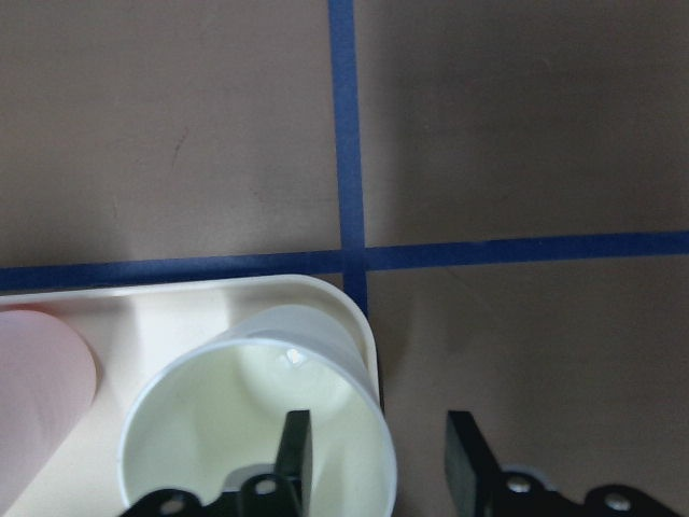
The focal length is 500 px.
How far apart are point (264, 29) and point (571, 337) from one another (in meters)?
0.180

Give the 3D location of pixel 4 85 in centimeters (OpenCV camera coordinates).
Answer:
(-14.0, -7.2, 20.3)

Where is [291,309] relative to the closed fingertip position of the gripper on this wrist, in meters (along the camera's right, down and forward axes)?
(-0.036, -0.037, 0.048)

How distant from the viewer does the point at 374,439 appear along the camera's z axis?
0.163 meters

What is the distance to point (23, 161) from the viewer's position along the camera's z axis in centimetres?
20.8

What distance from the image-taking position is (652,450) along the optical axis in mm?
222

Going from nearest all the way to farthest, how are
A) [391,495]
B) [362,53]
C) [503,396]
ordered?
[391,495] < [362,53] < [503,396]

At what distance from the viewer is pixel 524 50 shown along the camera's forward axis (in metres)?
0.196

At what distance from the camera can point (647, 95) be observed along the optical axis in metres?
0.198

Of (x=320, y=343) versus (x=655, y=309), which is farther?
(x=655, y=309)

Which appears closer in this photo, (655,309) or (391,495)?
(391,495)

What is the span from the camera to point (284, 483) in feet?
0.374

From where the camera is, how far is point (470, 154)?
20.3 cm

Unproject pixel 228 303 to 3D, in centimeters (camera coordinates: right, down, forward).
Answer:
(-5.1, 1.8, 21.4)

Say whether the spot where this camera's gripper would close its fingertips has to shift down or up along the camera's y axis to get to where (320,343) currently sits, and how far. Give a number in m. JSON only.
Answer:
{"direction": "up", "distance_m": 0.033}

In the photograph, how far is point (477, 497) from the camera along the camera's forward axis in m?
0.124

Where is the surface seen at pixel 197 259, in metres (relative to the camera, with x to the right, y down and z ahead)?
(-0.064, -0.001, 0.213)

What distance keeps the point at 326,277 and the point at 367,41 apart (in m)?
0.097

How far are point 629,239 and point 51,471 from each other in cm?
27.6

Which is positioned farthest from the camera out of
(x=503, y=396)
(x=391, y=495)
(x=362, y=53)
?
(x=503, y=396)

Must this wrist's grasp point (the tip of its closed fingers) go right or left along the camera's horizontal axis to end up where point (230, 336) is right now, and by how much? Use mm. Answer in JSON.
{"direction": "left", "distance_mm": 45}

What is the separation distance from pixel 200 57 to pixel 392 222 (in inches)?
4.00

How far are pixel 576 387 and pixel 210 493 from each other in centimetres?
15.6

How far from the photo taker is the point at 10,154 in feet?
0.682

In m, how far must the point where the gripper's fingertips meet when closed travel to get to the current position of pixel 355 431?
0.033

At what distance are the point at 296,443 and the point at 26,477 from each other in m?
0.099
